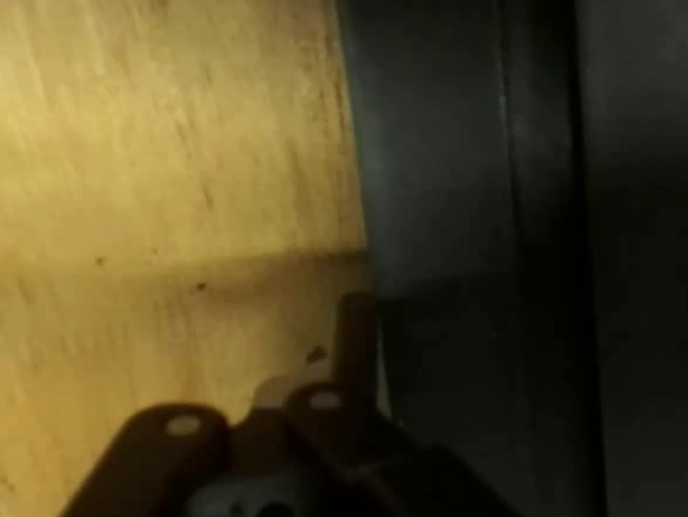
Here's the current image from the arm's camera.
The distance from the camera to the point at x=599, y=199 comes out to 5.6 inches.
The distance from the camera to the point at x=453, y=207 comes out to 5.7 inches.
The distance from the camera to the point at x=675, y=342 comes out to 5.9 inches.
